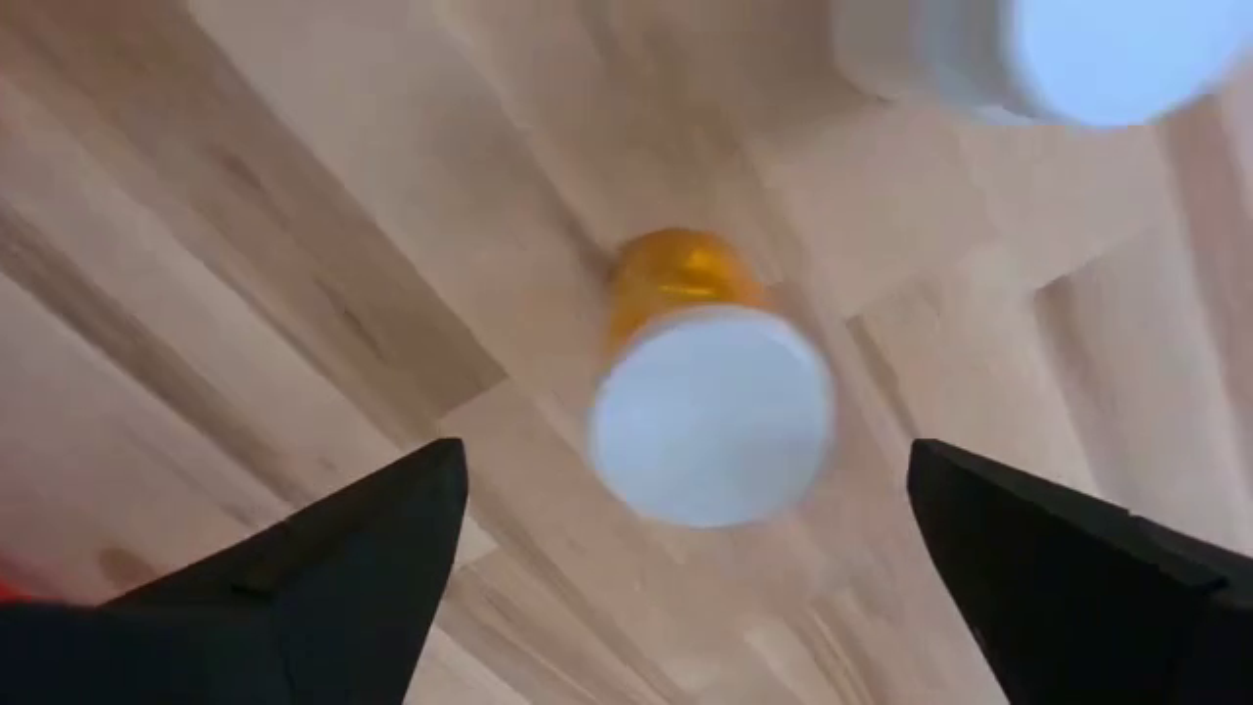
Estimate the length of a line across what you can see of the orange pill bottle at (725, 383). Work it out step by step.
Real span ~ 4.2 cm
Endpoints: (611, 364), (833, 402)
Span in the image = sqrt((833 - 611)**2 + (402 - 364)**2) = 225 px
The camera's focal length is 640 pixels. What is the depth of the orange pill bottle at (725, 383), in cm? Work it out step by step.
Depth = focal length * real span / span in the image = 640 * 4.2 / 225 = 11.9 cm
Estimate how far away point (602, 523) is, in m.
0.214
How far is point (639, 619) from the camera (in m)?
0.237
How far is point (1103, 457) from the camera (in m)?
0.212
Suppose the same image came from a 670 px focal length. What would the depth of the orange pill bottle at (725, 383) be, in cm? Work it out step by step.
Depth = focal length * real span / span in the image = 670 * 4.2 / 225 = 12.5 cm
